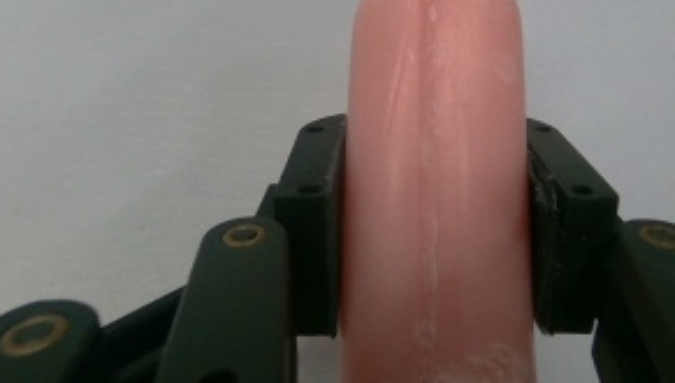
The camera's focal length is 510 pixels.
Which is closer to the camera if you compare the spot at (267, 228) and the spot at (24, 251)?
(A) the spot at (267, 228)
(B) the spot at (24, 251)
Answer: A
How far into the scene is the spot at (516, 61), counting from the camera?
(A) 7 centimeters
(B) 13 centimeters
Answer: A
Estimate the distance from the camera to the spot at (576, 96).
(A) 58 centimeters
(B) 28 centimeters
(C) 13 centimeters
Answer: C
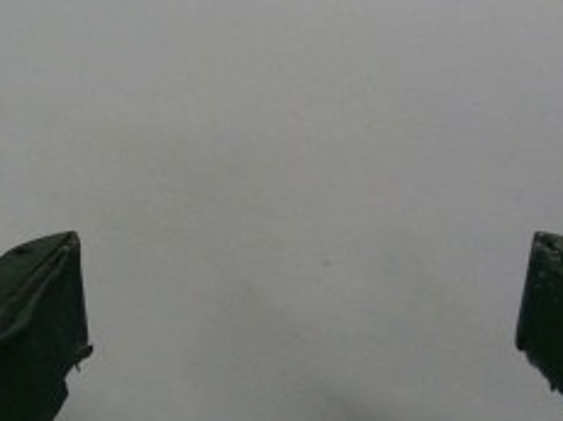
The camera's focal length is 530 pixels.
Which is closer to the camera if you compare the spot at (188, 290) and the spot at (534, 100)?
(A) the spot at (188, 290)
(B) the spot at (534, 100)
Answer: A
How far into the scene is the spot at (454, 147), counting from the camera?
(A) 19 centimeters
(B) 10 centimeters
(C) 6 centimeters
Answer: A
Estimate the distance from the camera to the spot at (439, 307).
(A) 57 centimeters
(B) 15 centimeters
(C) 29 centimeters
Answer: B
